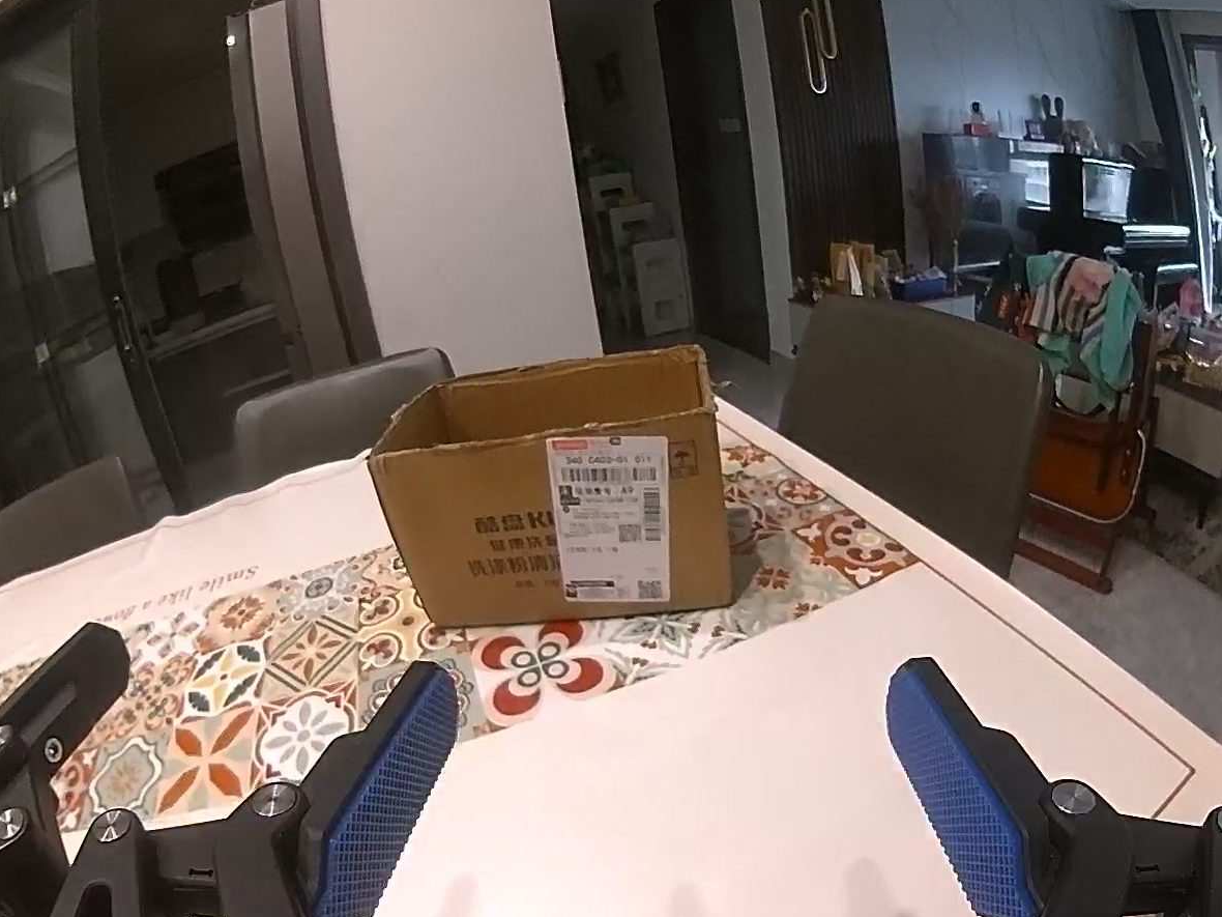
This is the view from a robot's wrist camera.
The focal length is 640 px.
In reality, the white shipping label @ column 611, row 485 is 7.2 centimeters wide.
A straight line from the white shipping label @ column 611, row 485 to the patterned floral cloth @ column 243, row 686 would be 34.5 centimeters long.
